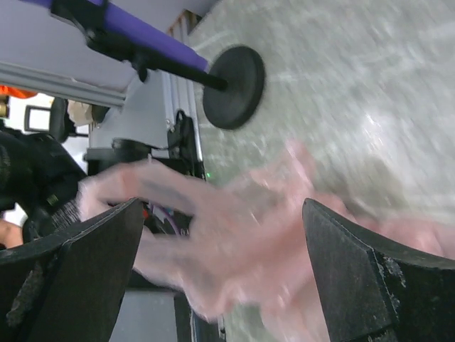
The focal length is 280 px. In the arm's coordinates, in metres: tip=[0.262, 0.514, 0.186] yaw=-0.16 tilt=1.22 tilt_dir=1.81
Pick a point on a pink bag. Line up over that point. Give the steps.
Pink bag: at (244, 256)
Where the gripper would land: (355, 209)
Error right in the picture ≈ -0.040 m
Error up in the picture ≈ -0.036 m
Picture right, in the arm's axes = (cos(yaw), sin(yaw)) = (cos(-0.16), sin(-0.16)) = (0.987, -0.159)
Picture up, in the arm's axes = (-sin(yaw), cos(yaw)) = (0.159, 0.987)
Move = error right × picture right + error up × picture up = -0.040 × (0.987, -0.159) + (-0.036) × (0.159, 0.987) = (-0.045, -0.029) m
Goal = tip + move = (0.262, 0.514) + (-0.045, -0.029) = (0.217, 0.485) m
Length of the move = √((-0.045)² + (-0.029)²) = 0.054 m
Lined up before the move (within 0.02 m)? 0.054 ≥ 0.02, so no
